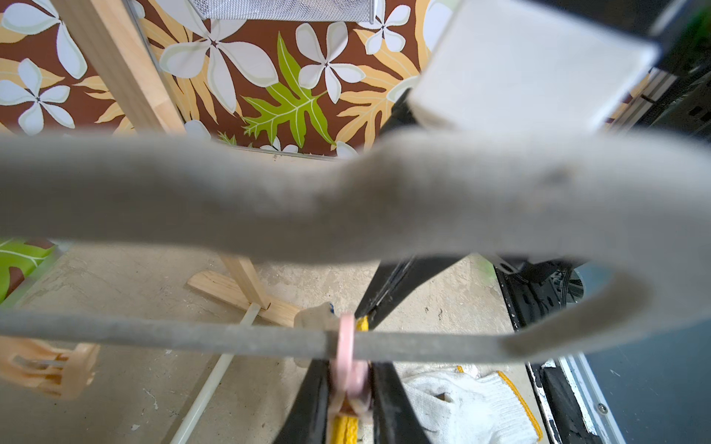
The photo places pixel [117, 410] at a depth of 11 inches.
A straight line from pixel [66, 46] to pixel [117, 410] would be 20 inches long.
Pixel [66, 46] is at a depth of 16 inches.
